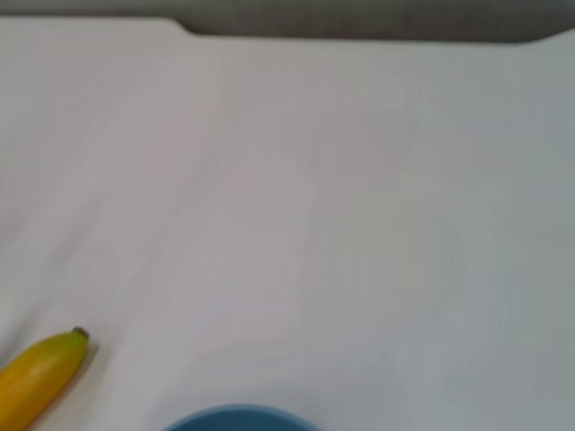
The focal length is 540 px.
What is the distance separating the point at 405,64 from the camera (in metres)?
0.45

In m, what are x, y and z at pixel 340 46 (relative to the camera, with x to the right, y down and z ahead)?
(0.041, -0.147, 0.471)

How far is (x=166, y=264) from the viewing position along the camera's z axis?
1.307ft

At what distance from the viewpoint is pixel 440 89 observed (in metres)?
0.42

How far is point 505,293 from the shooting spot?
0.34m

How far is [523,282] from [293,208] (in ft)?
0.53

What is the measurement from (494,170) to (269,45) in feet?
0.75

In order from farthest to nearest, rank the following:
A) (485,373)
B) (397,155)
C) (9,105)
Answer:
(9,105)
(397,155)
(485,373)

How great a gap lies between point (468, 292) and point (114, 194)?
28.2 centimetres

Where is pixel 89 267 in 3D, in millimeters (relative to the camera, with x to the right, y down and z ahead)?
(-155, 38, 415)

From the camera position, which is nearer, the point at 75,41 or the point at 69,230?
the point at 69,230

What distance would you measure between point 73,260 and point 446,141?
296 mm

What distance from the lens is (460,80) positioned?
1.395 feet

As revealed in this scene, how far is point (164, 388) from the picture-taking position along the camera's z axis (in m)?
0.35

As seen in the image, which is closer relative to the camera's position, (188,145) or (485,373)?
(485,373)

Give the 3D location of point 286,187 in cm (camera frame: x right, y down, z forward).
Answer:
(-0.6, -2.2, 40.8)

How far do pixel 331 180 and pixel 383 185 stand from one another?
3.8 centimetres

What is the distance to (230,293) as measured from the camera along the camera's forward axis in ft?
1.22

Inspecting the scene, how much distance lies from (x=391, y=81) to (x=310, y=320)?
0.684 feet

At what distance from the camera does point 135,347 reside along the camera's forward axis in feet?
1.23

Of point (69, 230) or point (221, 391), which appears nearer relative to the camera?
point (221, 391)

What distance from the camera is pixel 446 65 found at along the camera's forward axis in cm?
43.5

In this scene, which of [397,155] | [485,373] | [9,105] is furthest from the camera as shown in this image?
[9,105]
